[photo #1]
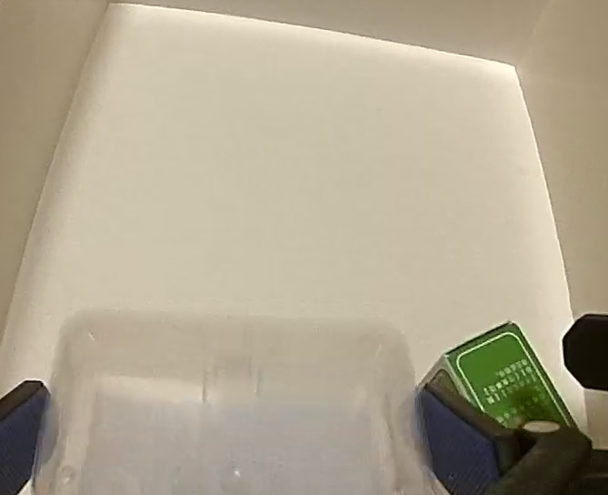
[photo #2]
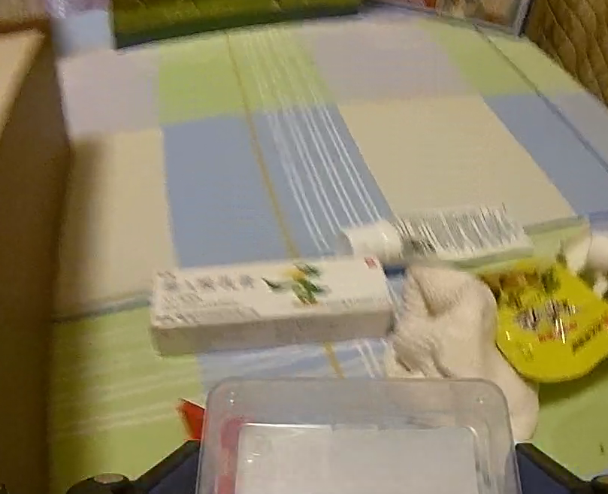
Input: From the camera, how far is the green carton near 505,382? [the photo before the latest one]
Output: About 19.7 centimetres.
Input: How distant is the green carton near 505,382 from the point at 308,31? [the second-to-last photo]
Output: It comes to 22.7 centimetres.
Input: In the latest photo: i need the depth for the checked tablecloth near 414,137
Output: The camera is 43.1 centimetres from the checked tablecloth near 414,137.
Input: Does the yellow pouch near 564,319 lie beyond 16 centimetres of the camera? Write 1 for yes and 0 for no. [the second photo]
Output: 1
